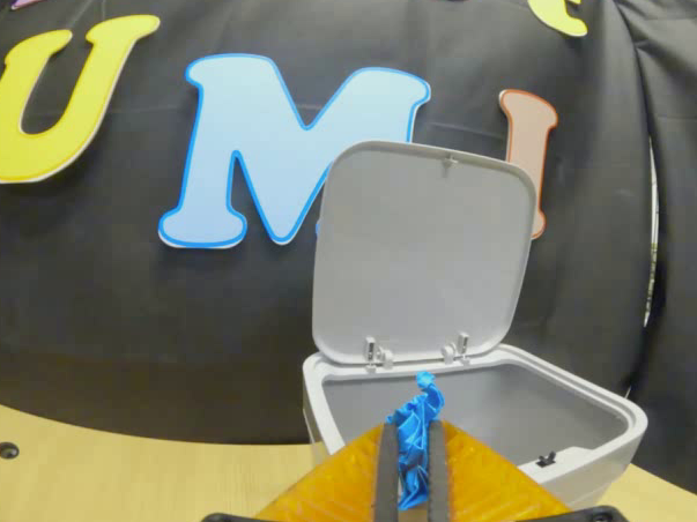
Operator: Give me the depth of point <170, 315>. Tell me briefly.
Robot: Maybe 50.2 centimeters.
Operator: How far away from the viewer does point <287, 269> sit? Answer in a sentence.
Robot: It's roughly 54.3 centimeters from the lens.
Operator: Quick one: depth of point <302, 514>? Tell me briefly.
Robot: Somewhere near 6.9 centimeters.
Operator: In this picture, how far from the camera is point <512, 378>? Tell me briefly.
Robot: Approximately 29.4 centimeters.
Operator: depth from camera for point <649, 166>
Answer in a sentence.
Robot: It's roughly 73.2 centimeters from the lens.
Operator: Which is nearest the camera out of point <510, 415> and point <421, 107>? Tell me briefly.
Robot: Closer: point <510, 415>
